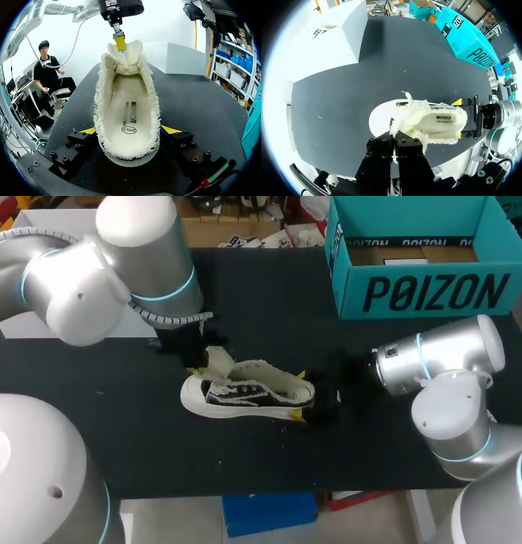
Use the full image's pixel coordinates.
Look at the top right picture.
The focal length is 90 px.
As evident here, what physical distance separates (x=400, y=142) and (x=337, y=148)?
228 mm

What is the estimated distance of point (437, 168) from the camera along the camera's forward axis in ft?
0.66

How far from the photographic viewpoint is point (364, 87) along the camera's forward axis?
222mm

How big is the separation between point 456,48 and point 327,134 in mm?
587

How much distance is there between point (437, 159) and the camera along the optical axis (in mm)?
206

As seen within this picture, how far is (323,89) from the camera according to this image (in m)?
0.21

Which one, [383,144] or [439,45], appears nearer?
[383,144]

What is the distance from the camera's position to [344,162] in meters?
0.18

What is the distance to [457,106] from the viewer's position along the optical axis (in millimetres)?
192

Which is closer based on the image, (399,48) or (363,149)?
(363,149)

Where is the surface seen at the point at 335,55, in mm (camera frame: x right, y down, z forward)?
(-148, -113, 159)

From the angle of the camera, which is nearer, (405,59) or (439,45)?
(405,59)

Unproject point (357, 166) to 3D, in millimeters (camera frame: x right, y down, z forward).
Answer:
(-106, 195, 184)

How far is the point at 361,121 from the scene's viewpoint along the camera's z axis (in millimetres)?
208

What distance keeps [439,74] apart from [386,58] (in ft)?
0.59

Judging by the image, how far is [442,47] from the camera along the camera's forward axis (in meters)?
0.28

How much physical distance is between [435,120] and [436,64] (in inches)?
7.53
